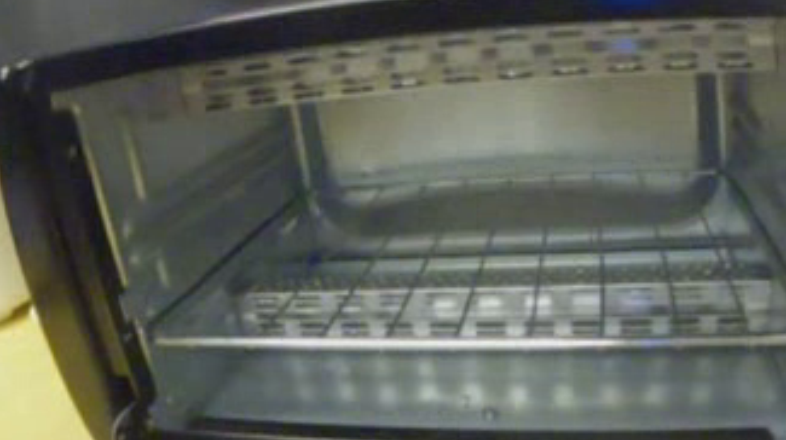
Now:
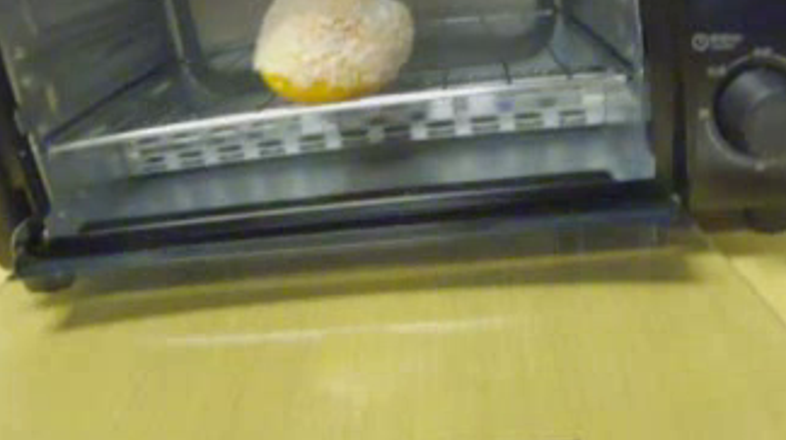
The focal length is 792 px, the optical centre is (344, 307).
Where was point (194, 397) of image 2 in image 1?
out of view
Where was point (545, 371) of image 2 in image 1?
out of view
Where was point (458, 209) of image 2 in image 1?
out of view
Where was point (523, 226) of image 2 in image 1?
out of view
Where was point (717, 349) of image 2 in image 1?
out of view
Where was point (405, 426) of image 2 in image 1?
out of view
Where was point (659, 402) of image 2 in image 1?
out of view
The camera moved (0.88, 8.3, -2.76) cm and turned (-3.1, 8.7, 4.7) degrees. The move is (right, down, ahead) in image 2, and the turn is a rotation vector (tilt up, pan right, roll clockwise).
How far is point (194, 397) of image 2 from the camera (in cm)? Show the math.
Match in image 1: out of view, so can't triangulate
Depth ≈ 26.5 cm
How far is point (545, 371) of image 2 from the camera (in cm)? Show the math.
Match in image 1: out of view, so can't triangulate
Depth ≈ 24.7 cm
